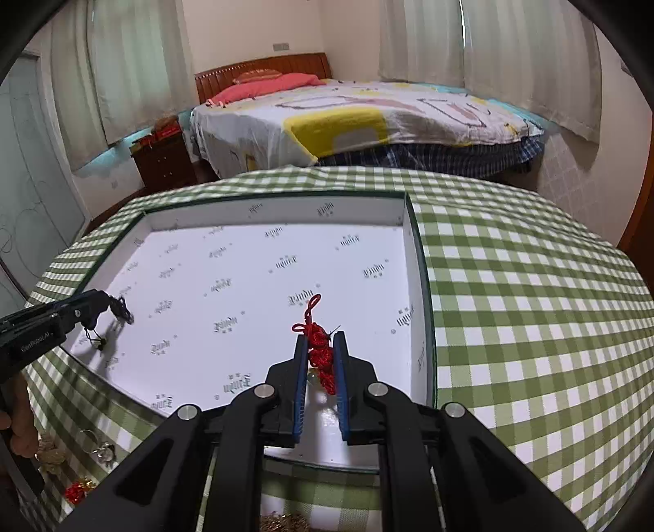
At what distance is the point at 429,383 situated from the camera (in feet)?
0.323

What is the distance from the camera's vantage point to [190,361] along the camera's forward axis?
0.499 feet

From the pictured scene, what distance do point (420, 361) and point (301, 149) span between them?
1.261 ft

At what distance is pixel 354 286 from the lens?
0.599ft

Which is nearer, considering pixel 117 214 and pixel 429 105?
pixel 117 214

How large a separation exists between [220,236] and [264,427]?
0.226 m

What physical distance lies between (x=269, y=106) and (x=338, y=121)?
0.304 meters

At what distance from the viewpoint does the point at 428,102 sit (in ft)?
2.122

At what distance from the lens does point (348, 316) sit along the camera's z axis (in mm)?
165

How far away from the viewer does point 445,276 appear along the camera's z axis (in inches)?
7.15

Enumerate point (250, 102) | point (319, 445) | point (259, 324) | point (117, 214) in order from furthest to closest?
point (250, 102) → point (117, 214) → point (259, 324) → point (319, 445)

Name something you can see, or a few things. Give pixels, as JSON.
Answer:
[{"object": "red knotted cord ornament", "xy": [320, 356]}]

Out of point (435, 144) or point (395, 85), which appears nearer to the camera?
point (435, 144)

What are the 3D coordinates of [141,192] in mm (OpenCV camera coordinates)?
(-1689, -835, 1822)

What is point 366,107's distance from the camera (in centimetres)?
42.6

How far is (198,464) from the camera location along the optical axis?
0.048 m

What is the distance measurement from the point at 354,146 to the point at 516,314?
1.363ft

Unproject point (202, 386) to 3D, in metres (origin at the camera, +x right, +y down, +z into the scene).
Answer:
(-0.075, 0.068, 0.139)
